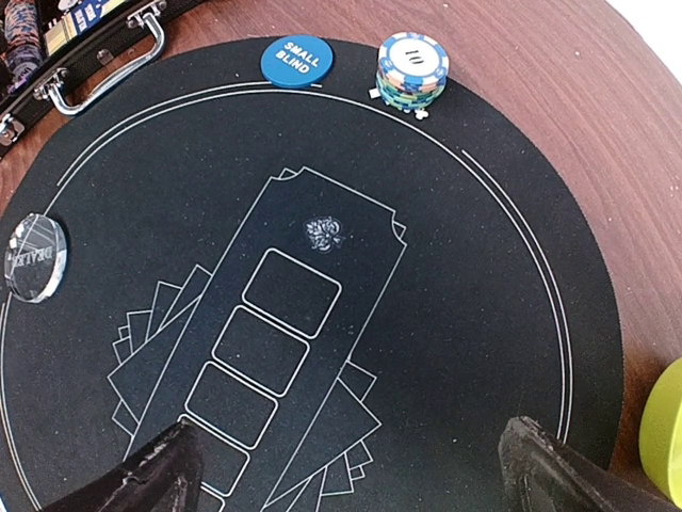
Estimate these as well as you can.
Question: Which is nearer to the camera, would you say: pixel (181, 64) or pixel (391, 435)?
Options: pixel (181, 64) | pixel (391, 435)
Answer: pixel (391, 435)

Question: Check whether the distance from the camera to pixel (424, 307) exceeds 9 centimeters.
Options: Yes | No
Answer: Yes

Question: Compute the depth of pixel (287, 293) in camera coordinates.
Options: 11.1 centimeters | 18.9 centimeters | 6.5 centimeters
Answer: 18.9 centimeters

Question: If you measured straight from pixel (424, 307) to pixel (129, 349) with a ruler, what would you get?
Options: 4.1 centimeters | 17.1 centimeters | 10.6 centimeters | 6.6 centimeters
Answer: 17.1 centimeters

Question: Please estimate how far pixel (391, 435) lies from pixel (181, 64).
Options: 27.9 centimeters | 110.9 centimeters | 55.6 centimeters
Answer: 27.9 centimeters

